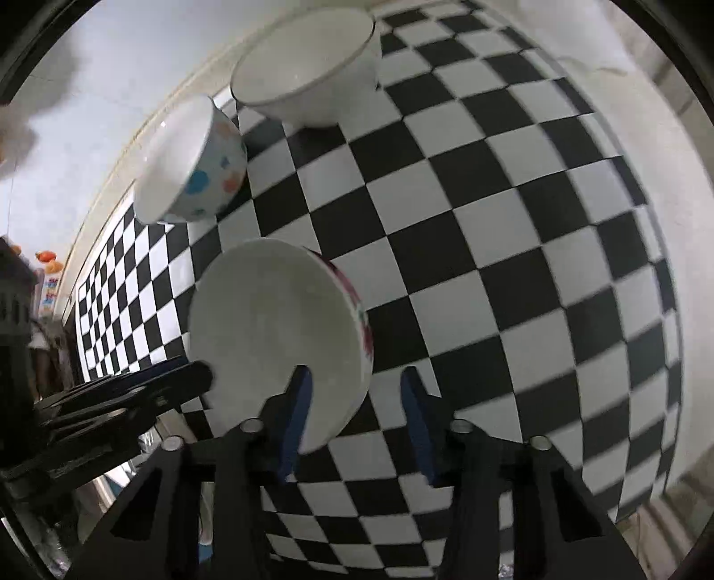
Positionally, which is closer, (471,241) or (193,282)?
(471,241)

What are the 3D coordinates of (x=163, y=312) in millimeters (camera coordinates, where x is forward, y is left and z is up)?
(241, 205, -10)

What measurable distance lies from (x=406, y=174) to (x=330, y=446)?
0.622 feet

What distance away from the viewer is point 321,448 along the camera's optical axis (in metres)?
0.177

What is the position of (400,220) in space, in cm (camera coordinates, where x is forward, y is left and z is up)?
(15.9, -2.7, 5.0)

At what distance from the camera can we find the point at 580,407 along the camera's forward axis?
0.392 feet

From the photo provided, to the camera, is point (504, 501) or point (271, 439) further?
point (504, 501)

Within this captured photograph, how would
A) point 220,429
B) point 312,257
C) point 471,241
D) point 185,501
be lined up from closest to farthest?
point 185,501 < point 312,257 < point 471,241 < point 220,429

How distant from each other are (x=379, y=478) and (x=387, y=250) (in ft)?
0.502

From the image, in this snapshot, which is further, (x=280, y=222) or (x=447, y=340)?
(x=280, y=222)

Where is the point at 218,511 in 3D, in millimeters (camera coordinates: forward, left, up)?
(42, 30, -46)

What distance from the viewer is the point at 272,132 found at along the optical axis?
192 mm

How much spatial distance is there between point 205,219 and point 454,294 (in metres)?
0.218

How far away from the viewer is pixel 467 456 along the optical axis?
6.1 cm

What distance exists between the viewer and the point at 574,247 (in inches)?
4.80

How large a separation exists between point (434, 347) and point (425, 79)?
7.55 inches

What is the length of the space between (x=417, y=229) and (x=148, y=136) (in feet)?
1.181

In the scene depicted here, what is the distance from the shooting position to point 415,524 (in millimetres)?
153

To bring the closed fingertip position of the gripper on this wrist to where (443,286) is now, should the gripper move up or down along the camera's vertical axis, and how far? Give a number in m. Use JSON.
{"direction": "up", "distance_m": 0.046}

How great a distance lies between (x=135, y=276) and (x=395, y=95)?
351 millimetres

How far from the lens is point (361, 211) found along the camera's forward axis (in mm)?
167

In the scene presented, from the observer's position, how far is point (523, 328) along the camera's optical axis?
0.442 ft

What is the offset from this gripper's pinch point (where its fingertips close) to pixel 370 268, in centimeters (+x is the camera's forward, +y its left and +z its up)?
(3.6, -0.8, 5.7)

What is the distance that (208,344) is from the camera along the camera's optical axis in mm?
148

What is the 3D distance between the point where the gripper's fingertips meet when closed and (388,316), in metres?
0.048

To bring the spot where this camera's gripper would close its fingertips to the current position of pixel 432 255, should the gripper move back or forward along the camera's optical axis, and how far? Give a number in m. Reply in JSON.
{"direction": "forward", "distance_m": 0.024}

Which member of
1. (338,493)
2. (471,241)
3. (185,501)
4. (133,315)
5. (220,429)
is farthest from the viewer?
(133,315)
